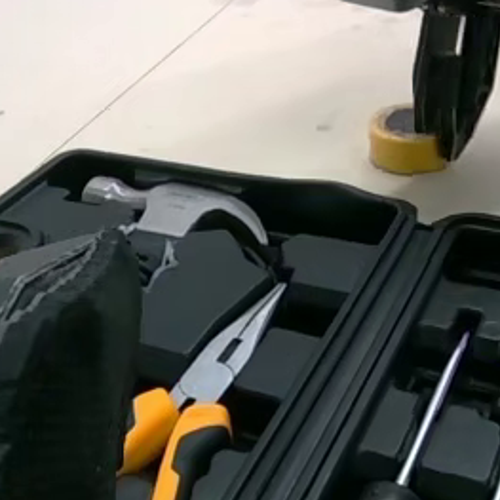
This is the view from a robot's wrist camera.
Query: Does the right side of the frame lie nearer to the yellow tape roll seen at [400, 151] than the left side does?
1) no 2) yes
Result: 2
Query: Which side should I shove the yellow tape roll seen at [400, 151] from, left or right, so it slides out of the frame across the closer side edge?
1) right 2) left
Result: 2
